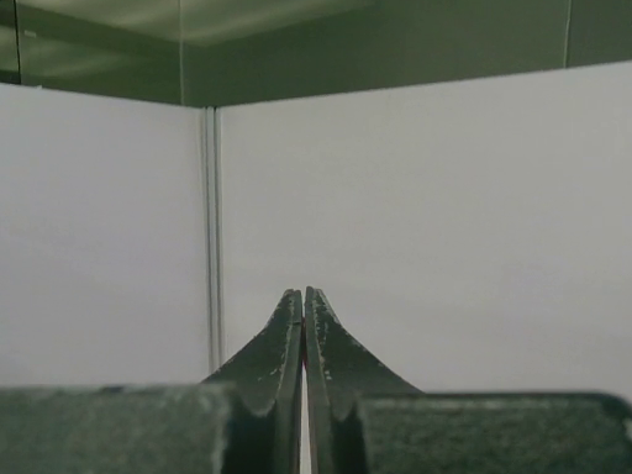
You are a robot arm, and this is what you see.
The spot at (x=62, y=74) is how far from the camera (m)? 2.662
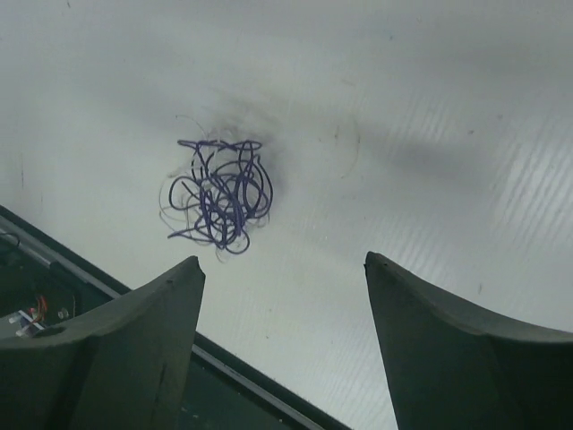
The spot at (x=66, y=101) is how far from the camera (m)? 0.371
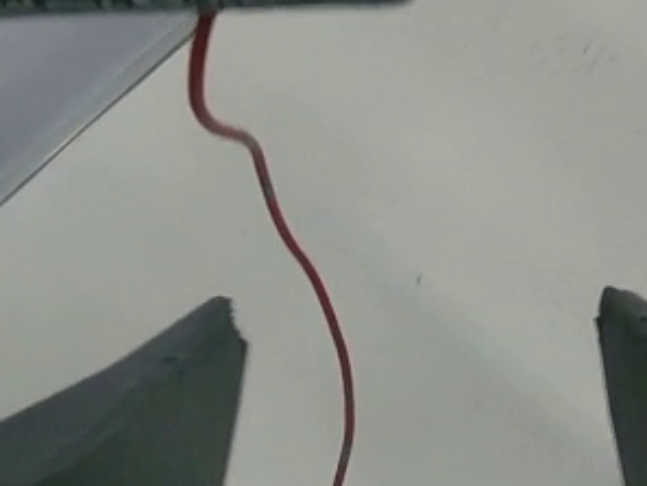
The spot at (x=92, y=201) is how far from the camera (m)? 0.647
